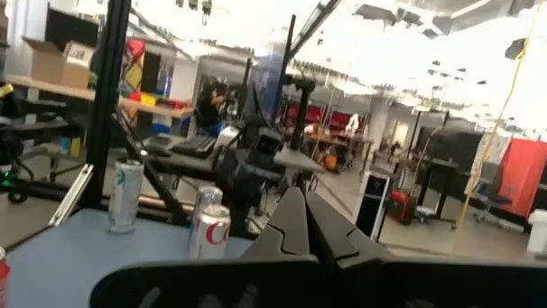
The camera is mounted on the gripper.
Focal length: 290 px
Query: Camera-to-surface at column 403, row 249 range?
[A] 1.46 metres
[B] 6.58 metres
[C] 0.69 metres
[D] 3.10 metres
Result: D
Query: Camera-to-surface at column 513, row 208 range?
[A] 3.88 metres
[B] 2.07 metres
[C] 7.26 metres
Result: A
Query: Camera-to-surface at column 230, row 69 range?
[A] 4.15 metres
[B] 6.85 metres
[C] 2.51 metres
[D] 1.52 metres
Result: A
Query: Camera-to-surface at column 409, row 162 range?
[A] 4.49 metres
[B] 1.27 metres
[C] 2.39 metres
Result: A
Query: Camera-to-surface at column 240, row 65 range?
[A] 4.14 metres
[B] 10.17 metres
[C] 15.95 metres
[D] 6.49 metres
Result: A
